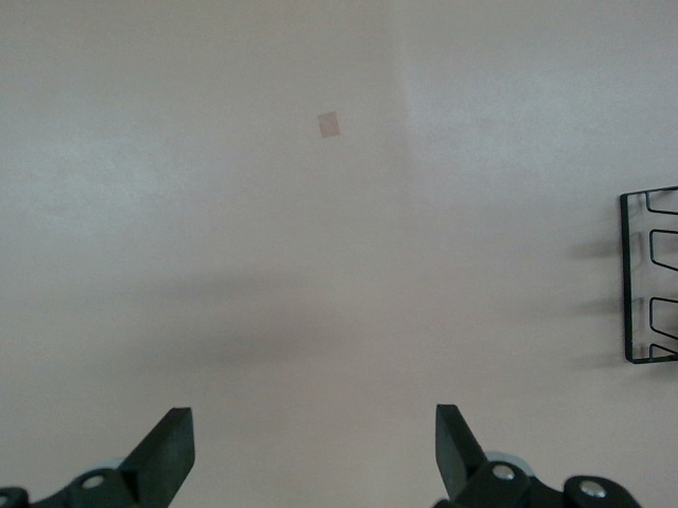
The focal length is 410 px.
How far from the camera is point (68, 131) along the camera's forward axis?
538 mm

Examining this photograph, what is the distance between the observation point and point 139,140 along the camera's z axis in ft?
1.758

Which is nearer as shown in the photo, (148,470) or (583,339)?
(148,470)

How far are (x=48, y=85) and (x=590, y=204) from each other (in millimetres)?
719

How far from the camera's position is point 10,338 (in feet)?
1.918

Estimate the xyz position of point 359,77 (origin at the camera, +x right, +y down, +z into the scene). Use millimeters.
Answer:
(22, -227, 512)

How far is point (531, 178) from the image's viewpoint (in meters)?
0.520

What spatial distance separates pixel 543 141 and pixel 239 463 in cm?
60.7

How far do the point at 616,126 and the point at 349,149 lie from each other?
33.4 centimetres

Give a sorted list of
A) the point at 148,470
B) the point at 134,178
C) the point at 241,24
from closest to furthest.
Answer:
the point at 148,470
the point at 241,24
the point at 134,178

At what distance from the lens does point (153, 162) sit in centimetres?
53.9

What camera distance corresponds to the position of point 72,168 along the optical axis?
545mm

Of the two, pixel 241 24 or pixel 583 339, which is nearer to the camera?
pixel 241 24

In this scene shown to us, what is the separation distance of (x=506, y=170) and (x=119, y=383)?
2.000 ft

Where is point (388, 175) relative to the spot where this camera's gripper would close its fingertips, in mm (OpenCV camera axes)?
(69, -170, 364)

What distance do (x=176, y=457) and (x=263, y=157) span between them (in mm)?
445

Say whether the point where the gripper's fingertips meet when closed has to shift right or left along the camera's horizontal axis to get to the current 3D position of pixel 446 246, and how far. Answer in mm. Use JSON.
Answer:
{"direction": "right", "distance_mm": 147}

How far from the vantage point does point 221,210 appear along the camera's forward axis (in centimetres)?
54.4

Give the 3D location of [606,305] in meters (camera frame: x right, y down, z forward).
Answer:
(0.350, 0.062, 0.539)

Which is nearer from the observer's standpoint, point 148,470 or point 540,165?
point 148,470

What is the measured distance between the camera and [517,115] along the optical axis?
20.08 inches

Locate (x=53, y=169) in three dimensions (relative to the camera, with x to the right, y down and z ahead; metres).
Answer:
(-0.388, -0.119, 0.547)

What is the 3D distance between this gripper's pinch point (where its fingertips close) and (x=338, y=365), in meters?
0.413

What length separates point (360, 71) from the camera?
51.1 cm

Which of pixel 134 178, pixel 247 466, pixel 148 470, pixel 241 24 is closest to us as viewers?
pixel 148 470

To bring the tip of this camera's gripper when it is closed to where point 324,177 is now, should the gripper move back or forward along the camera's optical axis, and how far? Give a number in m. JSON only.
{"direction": "forward", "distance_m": 0.367}

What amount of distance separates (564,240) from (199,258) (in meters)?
0.482
